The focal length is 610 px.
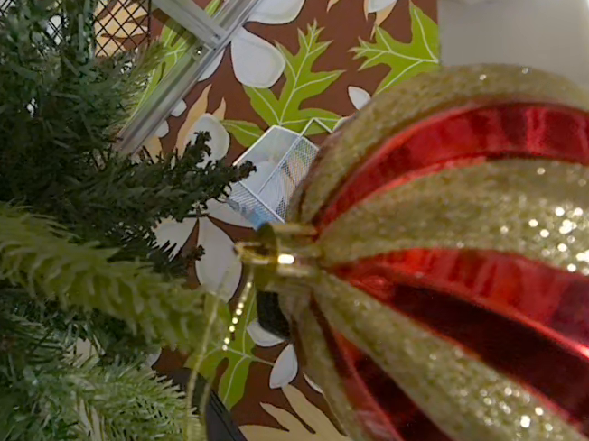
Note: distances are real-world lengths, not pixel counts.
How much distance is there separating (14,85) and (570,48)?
16.6 centimetres

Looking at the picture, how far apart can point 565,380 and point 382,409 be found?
0.03 metres

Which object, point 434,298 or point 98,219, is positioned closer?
point 434,298

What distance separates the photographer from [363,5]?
0.87 metres

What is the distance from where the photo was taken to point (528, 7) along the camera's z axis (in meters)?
0.18

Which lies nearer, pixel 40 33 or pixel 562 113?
pixel 562 113

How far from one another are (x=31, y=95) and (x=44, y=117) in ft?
0.09

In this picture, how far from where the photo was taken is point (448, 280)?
9.8 cm

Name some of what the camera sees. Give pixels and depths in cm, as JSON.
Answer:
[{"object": "red-and-gold bauble", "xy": [490, 270], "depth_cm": 9.7}]

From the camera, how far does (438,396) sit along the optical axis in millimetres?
100

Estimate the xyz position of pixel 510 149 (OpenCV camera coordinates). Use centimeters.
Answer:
(3.4, -1.1, 10.4)

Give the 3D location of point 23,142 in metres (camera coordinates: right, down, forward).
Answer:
(-0.101, -0.027, 0.211)

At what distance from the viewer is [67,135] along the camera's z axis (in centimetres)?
22.7

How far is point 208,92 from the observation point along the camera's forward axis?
3.036 feet

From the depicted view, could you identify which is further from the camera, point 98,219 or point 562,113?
point 98,219

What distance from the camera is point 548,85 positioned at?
11.4cm

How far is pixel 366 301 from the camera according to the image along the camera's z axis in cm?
10.2

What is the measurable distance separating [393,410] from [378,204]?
3.2cm
